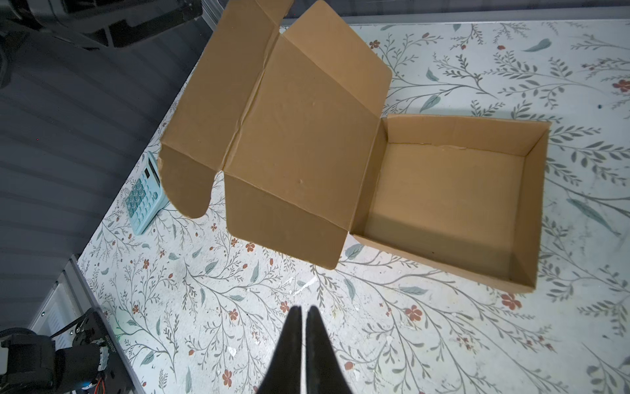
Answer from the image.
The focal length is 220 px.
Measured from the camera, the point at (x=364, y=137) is 250mm away.
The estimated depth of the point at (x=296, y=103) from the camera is 206mm.
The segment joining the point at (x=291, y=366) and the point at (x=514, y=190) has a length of 295mm.
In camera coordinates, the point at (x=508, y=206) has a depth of 237mm.
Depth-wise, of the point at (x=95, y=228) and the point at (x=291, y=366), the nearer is the point at (x=291, y=366).
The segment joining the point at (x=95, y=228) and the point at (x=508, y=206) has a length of 880mm.
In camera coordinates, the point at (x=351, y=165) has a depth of 243mm.
